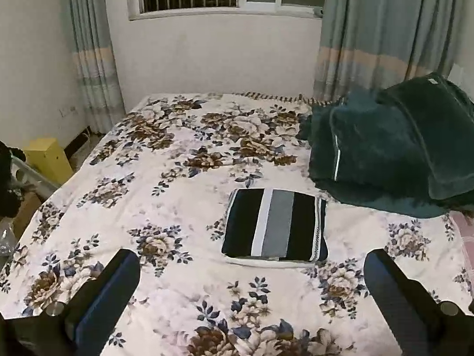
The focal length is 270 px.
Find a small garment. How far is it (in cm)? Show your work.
Location: (269, 223)
Endpoints: (225, 225), (323, 225)
Size in the image = 323 - 225 = 98 px
True size ≈ 28.6 cm
Distance from the camera = focal length × true size / size in the image = 270 × 28.6 / 98 = 78.8 cm
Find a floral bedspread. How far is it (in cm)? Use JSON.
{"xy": [218, 347], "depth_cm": 55.2}
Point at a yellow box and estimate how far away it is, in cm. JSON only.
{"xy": [43, 153], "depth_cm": 155.2}
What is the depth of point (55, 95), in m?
1.81
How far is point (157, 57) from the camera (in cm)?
201.1
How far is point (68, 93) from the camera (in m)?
1.97
